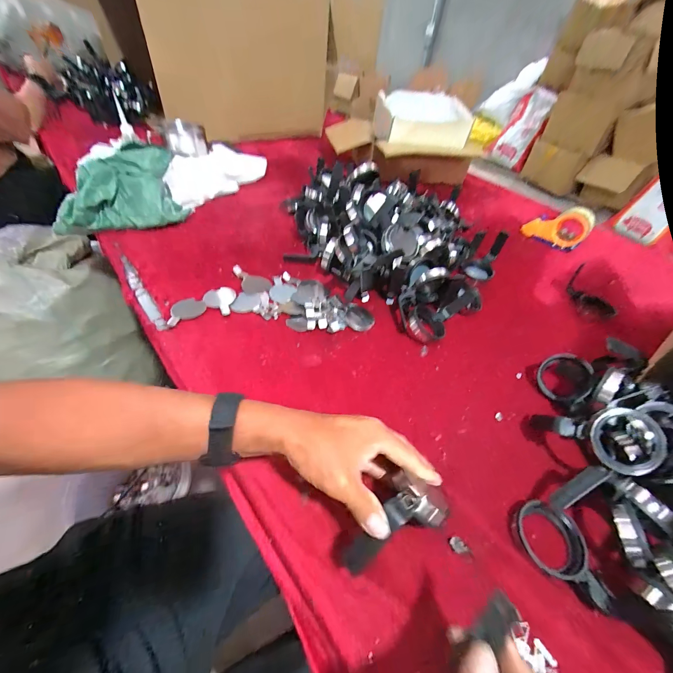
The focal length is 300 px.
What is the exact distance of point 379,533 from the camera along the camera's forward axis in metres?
0.265

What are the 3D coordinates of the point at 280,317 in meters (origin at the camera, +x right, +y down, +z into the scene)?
(-0.100, -0.036, 0.553)

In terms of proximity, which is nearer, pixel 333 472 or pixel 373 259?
pixel 333 472

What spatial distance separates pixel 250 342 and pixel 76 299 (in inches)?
27.13

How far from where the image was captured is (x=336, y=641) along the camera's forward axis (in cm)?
27.7

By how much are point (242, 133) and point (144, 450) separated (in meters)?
2.444

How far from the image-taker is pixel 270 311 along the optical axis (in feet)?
1.822

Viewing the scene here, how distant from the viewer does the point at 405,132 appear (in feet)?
3.200

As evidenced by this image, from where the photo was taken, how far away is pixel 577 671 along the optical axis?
0.273 metres

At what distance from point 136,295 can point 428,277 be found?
530 millimetres

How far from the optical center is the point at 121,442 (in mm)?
272

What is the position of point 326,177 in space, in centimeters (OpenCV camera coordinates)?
(-3.0, -48.6, 92.5)

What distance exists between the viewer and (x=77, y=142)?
1.237 meters

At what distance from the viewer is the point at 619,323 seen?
694mm

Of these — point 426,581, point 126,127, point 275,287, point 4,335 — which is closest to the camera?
point 426,581

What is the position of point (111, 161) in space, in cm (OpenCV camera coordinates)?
(-49.5, -38.7, 68.3)

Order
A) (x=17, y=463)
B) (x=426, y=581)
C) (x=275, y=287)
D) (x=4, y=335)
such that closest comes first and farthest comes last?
1. (x=17, y=463)
2. (x=426, y=581)
3. (x=275, y=287)
4. (x=4, y=335)

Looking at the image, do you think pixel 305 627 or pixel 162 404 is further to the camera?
pixel 305 627

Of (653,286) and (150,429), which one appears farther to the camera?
(653,286)

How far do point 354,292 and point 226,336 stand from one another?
0.258 m

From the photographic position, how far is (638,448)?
1.235ft

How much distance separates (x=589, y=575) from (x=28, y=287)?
3.844 ft

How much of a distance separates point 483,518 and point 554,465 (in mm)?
149
